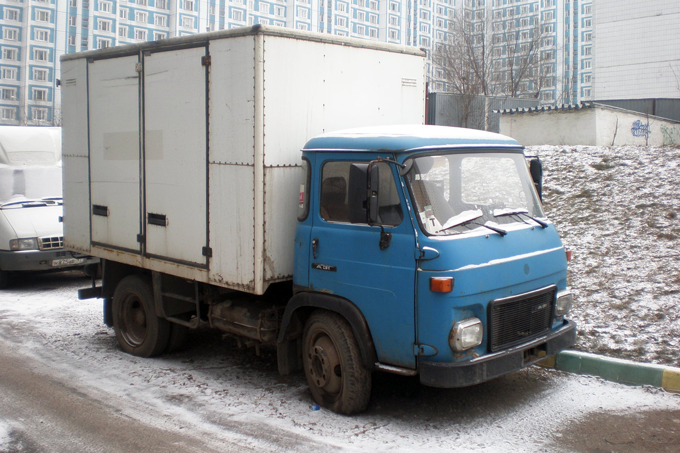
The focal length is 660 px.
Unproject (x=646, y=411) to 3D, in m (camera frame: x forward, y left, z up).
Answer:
(5.25, -2.44, -1.47)

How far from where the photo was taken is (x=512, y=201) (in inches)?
207

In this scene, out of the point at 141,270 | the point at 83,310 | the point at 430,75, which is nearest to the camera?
the point at 141,270

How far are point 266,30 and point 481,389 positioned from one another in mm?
3572

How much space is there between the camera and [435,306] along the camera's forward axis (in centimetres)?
457

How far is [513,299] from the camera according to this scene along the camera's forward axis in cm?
486

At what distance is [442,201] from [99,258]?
4901 millimetres

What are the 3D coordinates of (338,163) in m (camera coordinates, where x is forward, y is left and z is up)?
(5.21, 0.02, 0.49)

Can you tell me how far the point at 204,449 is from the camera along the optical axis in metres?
4.68

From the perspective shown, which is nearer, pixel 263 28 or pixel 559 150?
pixel 263 28

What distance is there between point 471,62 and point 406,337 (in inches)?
1437

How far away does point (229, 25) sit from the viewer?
7975 cm

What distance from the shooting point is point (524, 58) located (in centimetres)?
4400

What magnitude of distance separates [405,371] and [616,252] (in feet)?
16.0

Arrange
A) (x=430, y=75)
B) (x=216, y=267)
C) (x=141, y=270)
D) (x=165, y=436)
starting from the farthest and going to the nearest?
1. (x=430, y=75)
2. (x=141, y=270)
3. (x=216, y=267)
4. (x=165, y=436)

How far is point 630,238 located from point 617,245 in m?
0.31

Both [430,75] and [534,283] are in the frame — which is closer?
[534,283]

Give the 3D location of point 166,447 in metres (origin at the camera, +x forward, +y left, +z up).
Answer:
(4.73, 1.24, -1.58)

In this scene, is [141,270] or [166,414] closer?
[166,414]

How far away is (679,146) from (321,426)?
35.8ft

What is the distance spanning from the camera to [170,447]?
4715mm

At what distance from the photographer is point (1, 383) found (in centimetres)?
618

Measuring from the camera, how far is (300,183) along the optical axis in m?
5.64
